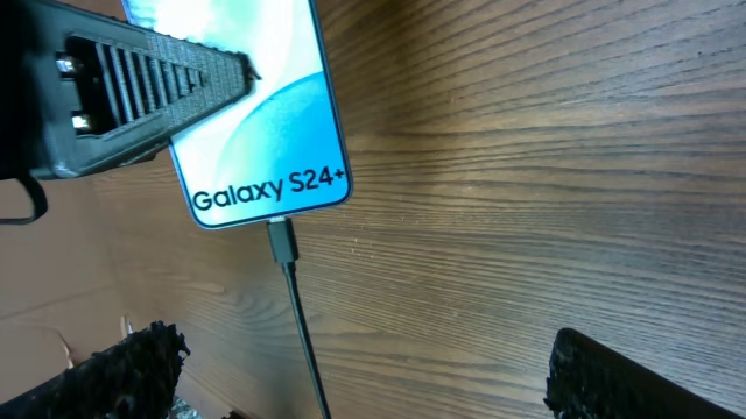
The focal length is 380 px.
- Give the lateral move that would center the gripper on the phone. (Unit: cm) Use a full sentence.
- Measured left/right from the fingertips, the phone sits 4.7 cm to the left.
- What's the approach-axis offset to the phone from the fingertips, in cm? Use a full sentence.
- Along the tool axis, the phone sits beyond the tool tip by 8.3 cm.
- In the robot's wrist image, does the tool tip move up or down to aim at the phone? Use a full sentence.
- Aiming the end effector at the phone requires, in the camera image, a move up.
